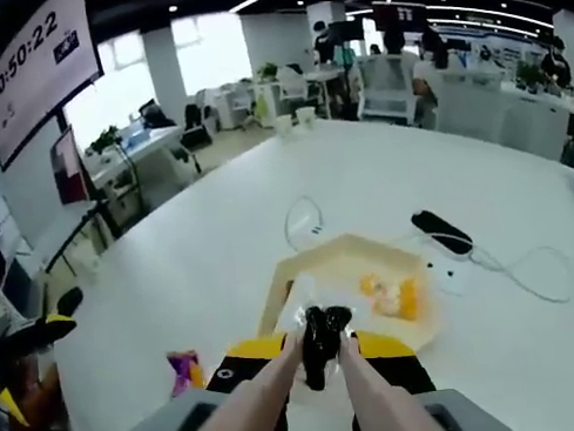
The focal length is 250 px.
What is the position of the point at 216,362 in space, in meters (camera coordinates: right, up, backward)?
(-0.096, -0.185, -0.269)

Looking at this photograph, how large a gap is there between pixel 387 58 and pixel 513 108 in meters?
1.343

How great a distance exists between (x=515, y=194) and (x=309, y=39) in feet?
22.531

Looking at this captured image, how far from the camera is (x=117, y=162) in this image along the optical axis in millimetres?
1684

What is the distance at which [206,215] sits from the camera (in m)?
0.569

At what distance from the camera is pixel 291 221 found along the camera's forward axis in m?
0.472

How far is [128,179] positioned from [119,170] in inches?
89.42

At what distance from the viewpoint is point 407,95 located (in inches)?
62.07

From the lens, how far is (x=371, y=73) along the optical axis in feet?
5.543

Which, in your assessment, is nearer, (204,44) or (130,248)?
(130,248)

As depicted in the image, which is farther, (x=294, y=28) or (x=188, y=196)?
(x=294, y=28)

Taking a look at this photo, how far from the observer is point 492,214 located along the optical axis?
343mm

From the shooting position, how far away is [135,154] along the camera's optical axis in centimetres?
176.0

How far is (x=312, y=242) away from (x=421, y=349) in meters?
0.243

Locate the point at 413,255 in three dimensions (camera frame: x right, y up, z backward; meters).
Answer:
(0.164, -0.053, -0.291)

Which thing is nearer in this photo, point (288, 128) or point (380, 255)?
point (380, 255)

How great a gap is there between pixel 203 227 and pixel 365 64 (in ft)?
6.047

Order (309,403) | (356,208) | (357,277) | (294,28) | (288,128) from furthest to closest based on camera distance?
(294,28), (288,128), (356,208), (357,277), (309,403)

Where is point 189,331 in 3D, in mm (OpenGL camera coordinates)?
(-147, -166, -316)

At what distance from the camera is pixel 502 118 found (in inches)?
22.01

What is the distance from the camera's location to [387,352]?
78 mm

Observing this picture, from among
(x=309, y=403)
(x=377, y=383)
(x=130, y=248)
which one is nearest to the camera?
(x=377, y=383)

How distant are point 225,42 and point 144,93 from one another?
6.636 ft
